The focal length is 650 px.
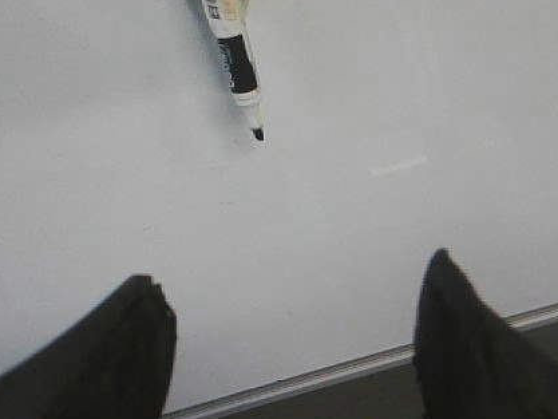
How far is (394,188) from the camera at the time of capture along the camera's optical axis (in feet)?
1.307

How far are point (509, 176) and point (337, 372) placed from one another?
7.39 inches

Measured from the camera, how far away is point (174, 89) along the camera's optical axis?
337mm

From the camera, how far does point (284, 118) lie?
0.358 metres

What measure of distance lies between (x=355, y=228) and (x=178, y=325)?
0.427 ft

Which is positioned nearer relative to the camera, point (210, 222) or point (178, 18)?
point (178, 18)

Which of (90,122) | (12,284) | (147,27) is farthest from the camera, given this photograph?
(12,284)

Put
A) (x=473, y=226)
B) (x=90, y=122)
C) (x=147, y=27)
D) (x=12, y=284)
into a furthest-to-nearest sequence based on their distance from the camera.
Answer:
(x=473, y=226)
(x=12, y=284)
(x=90, y=122)
(x=147, y=27)

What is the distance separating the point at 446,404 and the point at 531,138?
0.322 m

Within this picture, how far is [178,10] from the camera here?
31.5 cm

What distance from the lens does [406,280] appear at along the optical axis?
444mm

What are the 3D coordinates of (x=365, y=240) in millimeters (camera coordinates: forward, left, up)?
(418, -55, -20)

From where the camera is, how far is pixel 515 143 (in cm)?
39.4

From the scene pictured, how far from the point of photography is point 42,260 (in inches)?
15.07

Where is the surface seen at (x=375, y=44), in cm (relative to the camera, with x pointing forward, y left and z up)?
(34.2, -5.1, 8.7)

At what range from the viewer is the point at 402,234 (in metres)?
0.421

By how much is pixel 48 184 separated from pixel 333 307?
7.88 inches

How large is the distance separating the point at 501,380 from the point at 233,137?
0.285m

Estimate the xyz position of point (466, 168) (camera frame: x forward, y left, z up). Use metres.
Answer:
(0.399, -0.115, 0.025)

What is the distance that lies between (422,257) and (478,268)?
45mm

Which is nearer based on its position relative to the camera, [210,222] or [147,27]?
[147,27]

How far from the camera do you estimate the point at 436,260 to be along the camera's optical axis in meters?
0.121

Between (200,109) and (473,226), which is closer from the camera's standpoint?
(200,109)
